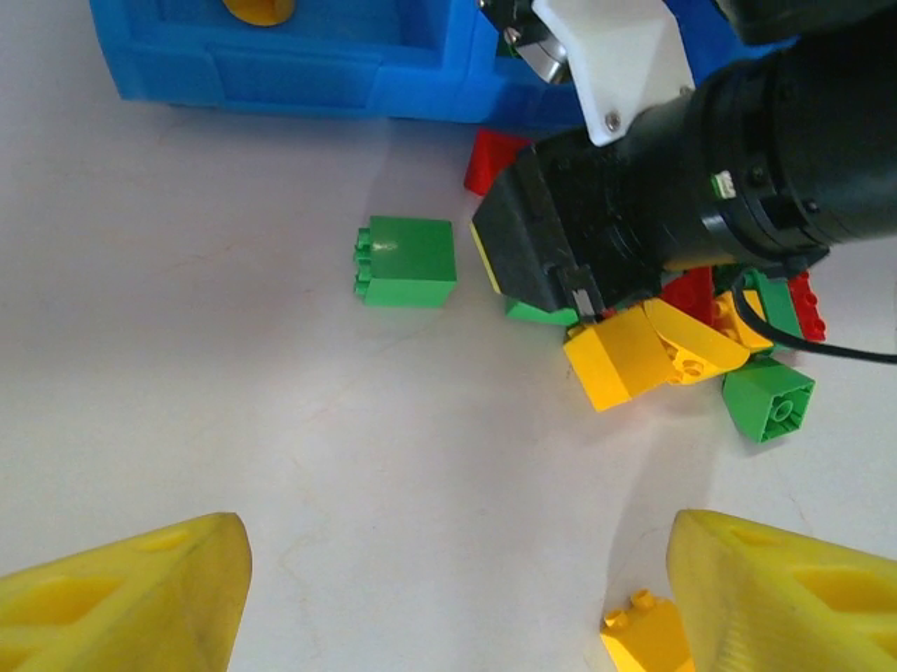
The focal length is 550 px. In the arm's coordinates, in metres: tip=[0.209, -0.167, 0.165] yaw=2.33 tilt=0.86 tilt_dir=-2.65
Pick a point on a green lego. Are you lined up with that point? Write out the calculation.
Green lego: pixel (402, 255)
Going straight down, the gripper lands at: (351, 545)
Offset right in the image ≈ 0.012 m
Offset up in the image ≈ 0.121 m
Image right, in the arm's axes = (cos(yaw), sin(yaw)) = (cos(2.33), sin(2.33)) = (-0.688, 0.725)
Image up, in the arm's axes = (-sin(yaw), cos(yaw)) = (-0.725, -0.688)
Move = offset right * image right + offset up * image up = 0.012 * (-0.688, 0.725) + 0.121 * (-0.725, -0.688) = (-0.096, -0.075) m
Goal = tip + move = (0.209, -0.167) + (-0.096, -0.075) = (0.113, -0.242) m
Distance to move = sqrt((-0.096)^2 + (-0.075)^2) = 0.122 m
Lined up (within 0.02 m)? 0.122 >= 0.02, so no
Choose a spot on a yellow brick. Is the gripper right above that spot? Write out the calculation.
Yellow brick: pixel (726, 322)
Going straight down, the gripper lands at: (351, 545)
Offset right in the image ≈ 0.184 m
Offset up in the image ≈ 0.108 m
Image right, in the arm's axes = (cos(yaw), sin(yaw)) = (cos(2.33), sin(2.33)) = (-0.688, 0.725)
Image up, in the arm's axes = (-sin(yaw), cos(yaw)) = (-0.725, -0.688)
Move = offset right * image right + offset up * image up = 0.184 * (-0.688, 0.725) + 0.108 * (-0.725, -0.688) = (-0.205, 0.059) m
Goal = tip + move = (0.209, -0.167) + (-0.205, 0.059) = (0.004, -0.108) m
Distance to move = sqrt((-0.205)^2 + 0.059^2) = 0.213 m
Lined up (within 0.02 m)? 0.213 >= 0.02, so no
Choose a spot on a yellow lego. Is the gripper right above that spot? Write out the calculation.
Yellow lego: pixel (702, 353)
Going straight down, the gripper lands at: (351, 545)
Offset right in the image ≈ 0.162 m
Offset up in the image ≈ 0.088 m
Image right, in the arm's axes = (cos(yaw), sin(yaw)) = (cos(2.33), sin(2.33)) = (-0.688, 0.725)
Image up, in the arm's axes = (-sin(yaw), cos(yaw)) = (-0.725, -0.688)
Move = offset right * image right + offset up * image up = 0.162 * (-0.688, 0.725) + 0.088 * (-0.725, -0.688) = (-0.175, 0.057) m
Goal = tip + move = (0.209, -0.167) + (-0.175, 0.057) = (0.034, -0.110) m
Distance to move = sqrt((-0.175)^2 + 0.057^2) = 0.184 m
Lined up (within 0.02 m)? 0.184 >= 0.02, so no
